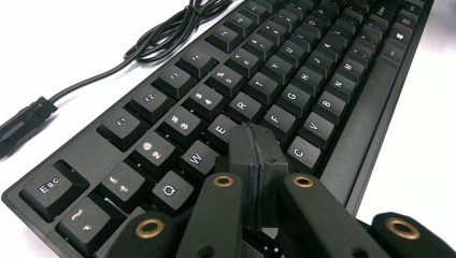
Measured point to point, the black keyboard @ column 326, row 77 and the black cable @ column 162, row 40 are 0.119 metres apart.
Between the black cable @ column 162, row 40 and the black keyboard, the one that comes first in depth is the black keyboard.
